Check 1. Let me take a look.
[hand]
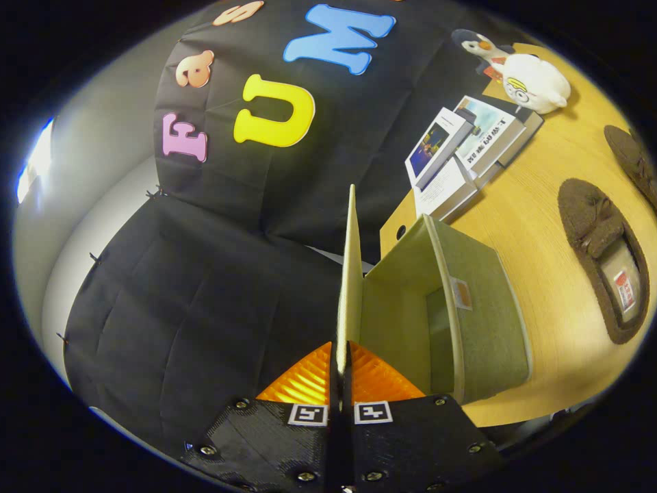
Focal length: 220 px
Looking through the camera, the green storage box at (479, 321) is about 6.9 in away.
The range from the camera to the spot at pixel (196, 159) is 33.5 in.
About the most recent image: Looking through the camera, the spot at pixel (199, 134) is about 29.4 in away.
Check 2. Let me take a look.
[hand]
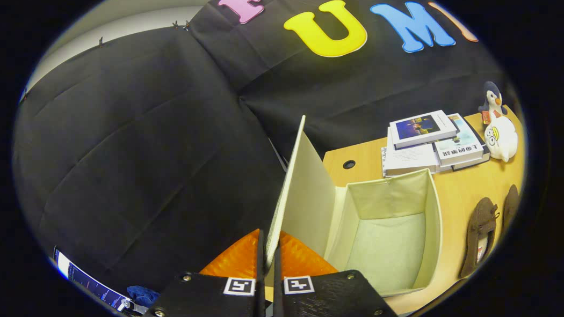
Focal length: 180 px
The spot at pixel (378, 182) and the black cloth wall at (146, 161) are 27.0 in apart.
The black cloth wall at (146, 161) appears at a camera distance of 18.8 in.
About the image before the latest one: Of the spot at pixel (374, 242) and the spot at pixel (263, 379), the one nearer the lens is the spot at pixel (263, 379).
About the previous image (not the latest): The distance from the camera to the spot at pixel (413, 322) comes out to 15.2 in.
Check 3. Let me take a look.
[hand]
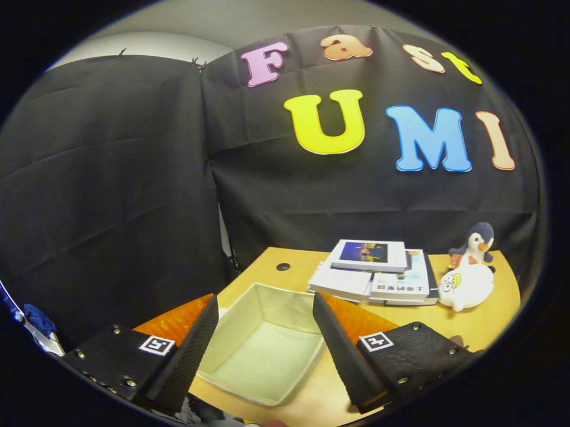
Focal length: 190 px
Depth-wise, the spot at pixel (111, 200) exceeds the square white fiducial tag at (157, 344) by 17.1 in.
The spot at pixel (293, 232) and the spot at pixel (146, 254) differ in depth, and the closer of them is the spot at pixel (146, 254).
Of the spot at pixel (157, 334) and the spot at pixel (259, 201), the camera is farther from the spot at pixel (259, 201).
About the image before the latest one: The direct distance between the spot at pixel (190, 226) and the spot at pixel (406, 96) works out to 43.1 in.
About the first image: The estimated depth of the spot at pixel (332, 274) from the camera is 41.6 in.
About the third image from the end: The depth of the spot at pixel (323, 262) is 42.6 in.
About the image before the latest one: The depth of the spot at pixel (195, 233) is 22.7 in.
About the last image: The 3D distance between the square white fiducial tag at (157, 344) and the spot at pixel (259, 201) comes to 36.3 in.
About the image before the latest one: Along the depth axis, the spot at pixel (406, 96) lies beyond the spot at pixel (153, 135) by 3.1 in.
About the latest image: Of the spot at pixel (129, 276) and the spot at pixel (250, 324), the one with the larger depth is the spot at pixel (129, 276).
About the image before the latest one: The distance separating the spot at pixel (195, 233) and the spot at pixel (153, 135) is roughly 18.2 in.
